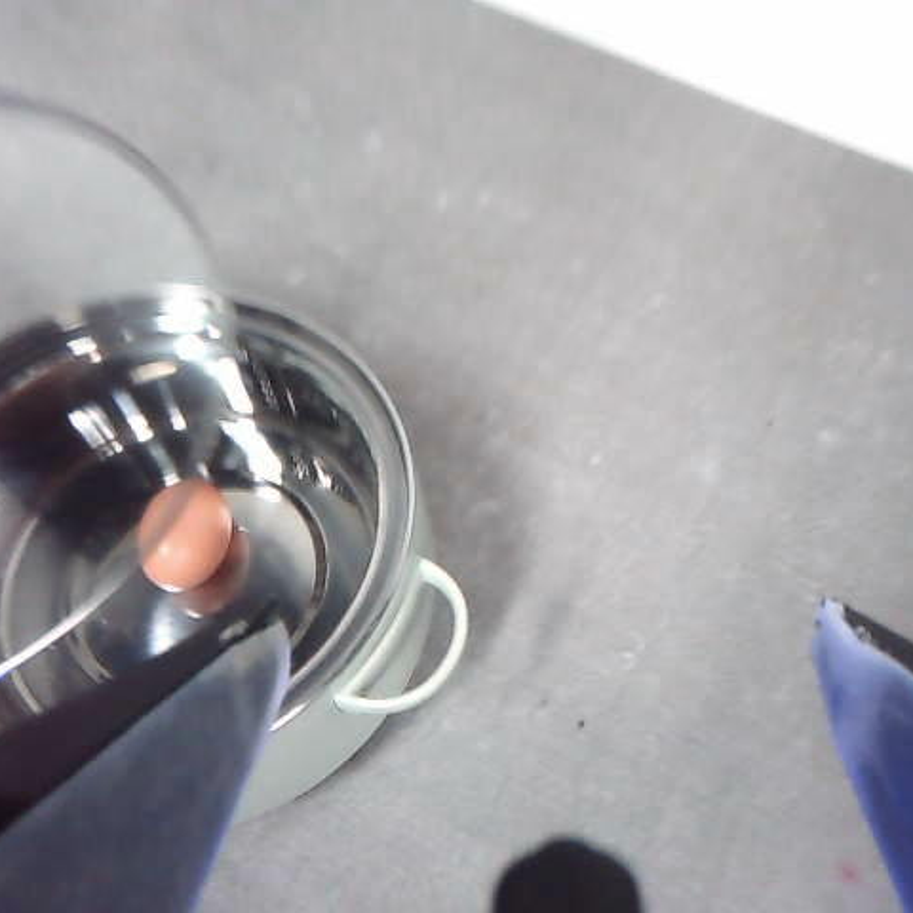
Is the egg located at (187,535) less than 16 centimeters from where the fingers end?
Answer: no
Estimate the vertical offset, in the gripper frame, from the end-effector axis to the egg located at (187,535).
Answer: 11.7 centimeters down
